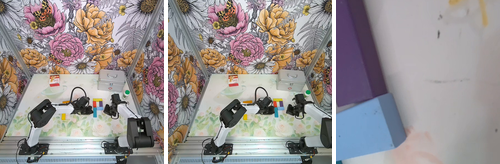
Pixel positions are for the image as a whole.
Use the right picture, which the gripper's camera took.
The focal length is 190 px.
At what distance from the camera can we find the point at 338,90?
110 millimetres

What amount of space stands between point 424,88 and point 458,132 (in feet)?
0.10

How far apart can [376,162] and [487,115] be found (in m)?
0.08

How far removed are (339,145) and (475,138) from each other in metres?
0.09

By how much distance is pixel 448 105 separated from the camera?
0.10 m

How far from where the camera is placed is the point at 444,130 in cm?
10.2

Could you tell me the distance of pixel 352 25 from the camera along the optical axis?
100 millimetres

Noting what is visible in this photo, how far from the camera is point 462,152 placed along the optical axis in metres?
0.10

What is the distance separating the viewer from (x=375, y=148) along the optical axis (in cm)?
10.5

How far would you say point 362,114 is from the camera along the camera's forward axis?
0.11 metres

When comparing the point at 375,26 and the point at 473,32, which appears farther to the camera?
the point at 375,26

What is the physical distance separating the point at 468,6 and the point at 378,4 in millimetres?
48

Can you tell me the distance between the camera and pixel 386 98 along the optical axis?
4.16 inches

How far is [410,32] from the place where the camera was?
10.4 cm

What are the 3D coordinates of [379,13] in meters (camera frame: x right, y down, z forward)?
(-0.021, -0.034, 0.110)

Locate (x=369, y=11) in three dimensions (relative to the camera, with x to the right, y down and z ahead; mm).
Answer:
(-27, -35, 112)

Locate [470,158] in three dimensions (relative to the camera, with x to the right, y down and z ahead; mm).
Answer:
(29, 40, 97)

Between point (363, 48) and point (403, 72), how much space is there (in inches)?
0.93
